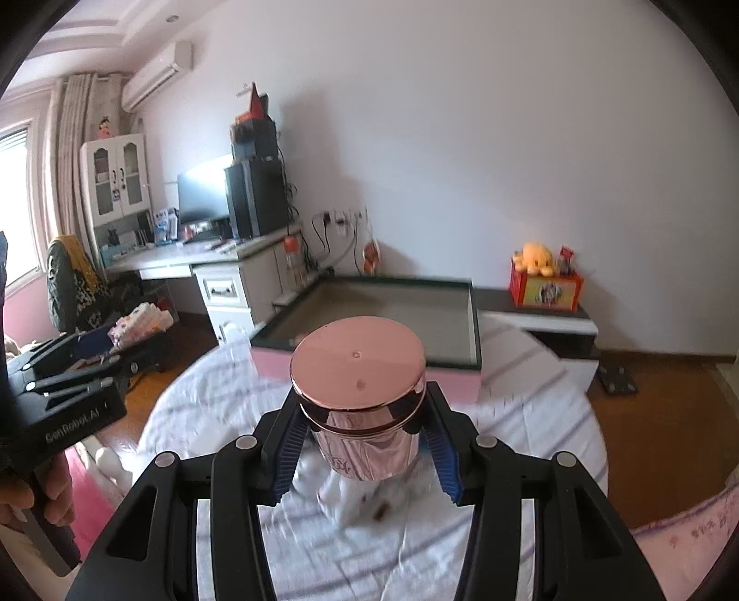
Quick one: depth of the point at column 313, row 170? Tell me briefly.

That's 131.5 cm.

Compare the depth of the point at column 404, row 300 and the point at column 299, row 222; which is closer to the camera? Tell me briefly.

The closer one is the point at column 404, row 300.

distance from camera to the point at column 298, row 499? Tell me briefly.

About 20.5 cm from the camera.

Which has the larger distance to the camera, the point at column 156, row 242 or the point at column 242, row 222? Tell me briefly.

Looks like the point at column 156, row 242.

